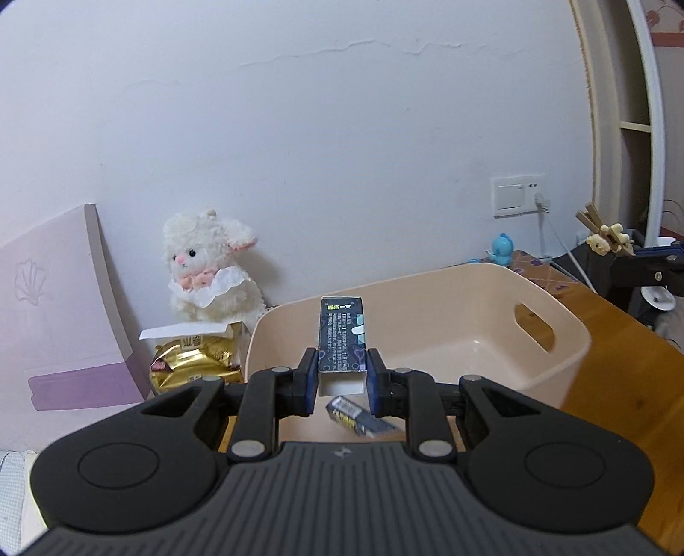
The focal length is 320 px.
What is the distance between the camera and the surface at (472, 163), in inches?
23.0 in
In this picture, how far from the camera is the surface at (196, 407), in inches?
2.9 in
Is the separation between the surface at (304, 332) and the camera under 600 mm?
yep
